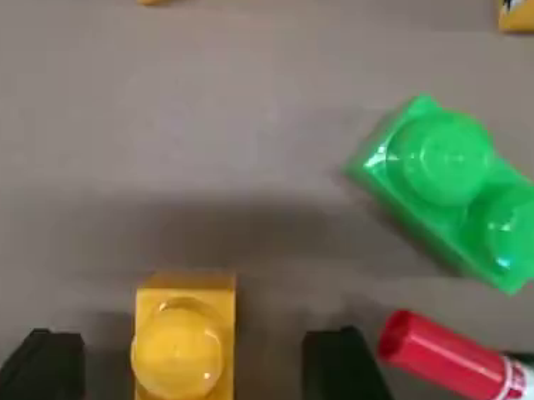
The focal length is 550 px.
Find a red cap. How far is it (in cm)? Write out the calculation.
Location: (414, 344)
Edge pixels: (385, 330), (522, 391)
Size in pixels = sqrt((522 - 385)^2 + (391 - 330)^2) = 150 px
Real size: about 4.0 cm
Depth = focal length * real size / size in pixels = 550 * 4.0 / 150 = 14.7 cm
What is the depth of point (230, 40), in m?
0.210
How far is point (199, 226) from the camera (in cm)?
20.7
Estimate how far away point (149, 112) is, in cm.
20.9
